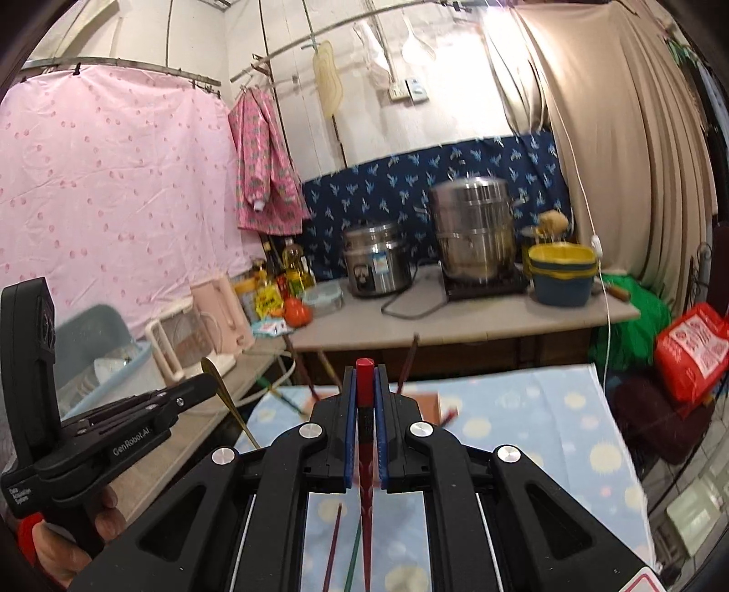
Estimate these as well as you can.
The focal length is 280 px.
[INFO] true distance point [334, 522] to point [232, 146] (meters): 1.44
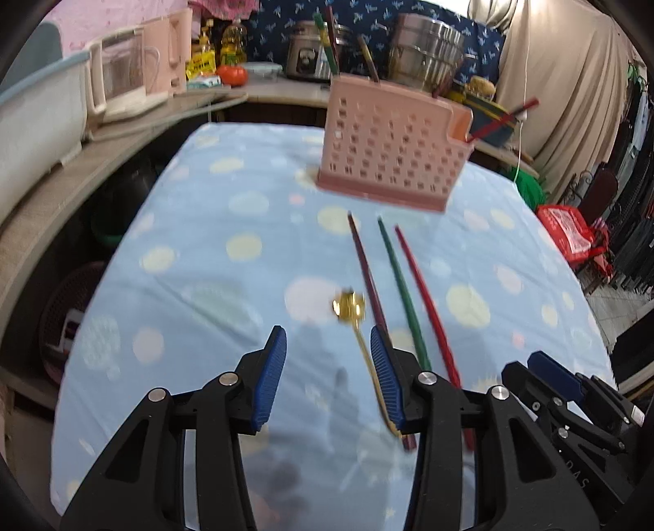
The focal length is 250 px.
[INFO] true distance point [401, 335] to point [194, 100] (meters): 0.59
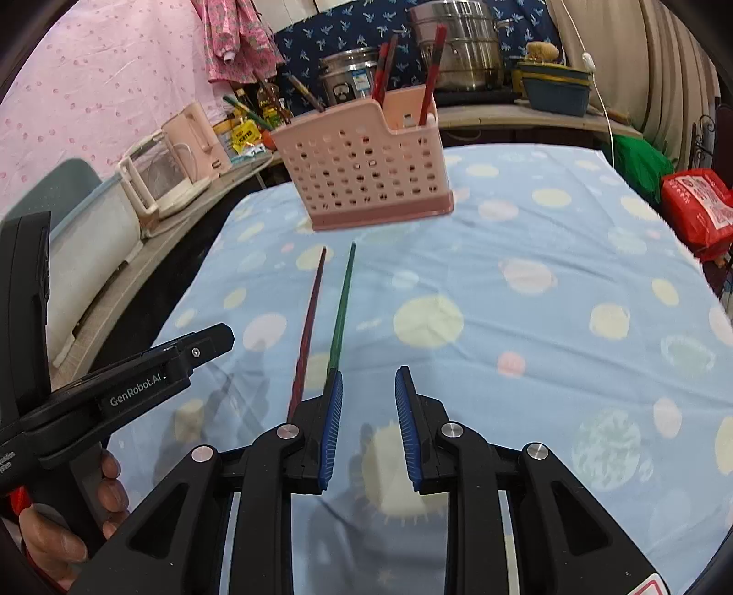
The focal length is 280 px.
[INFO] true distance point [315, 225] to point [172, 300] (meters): 0.60
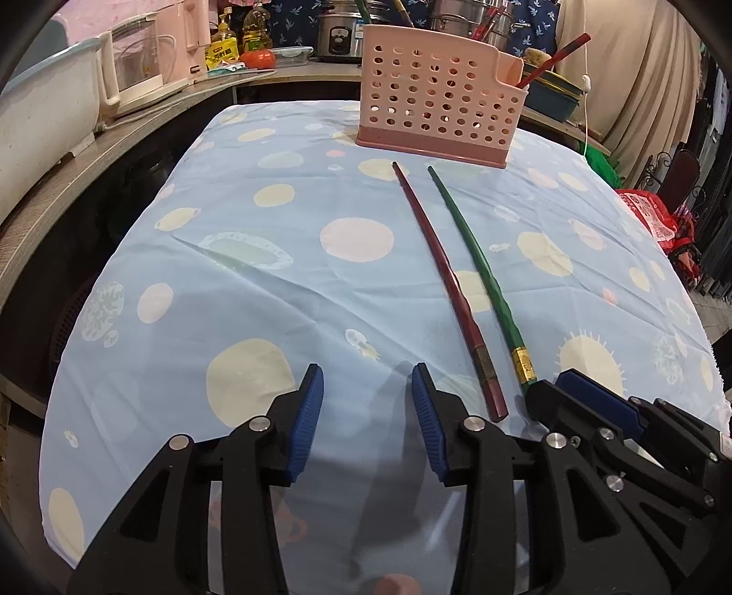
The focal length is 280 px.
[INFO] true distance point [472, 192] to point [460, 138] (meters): 0.08
